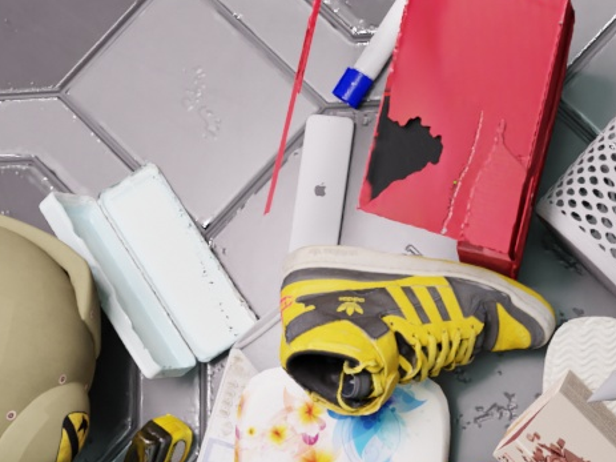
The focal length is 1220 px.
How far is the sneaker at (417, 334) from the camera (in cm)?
101.1
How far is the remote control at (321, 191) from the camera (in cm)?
113.6
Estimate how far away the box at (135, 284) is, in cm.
111.7
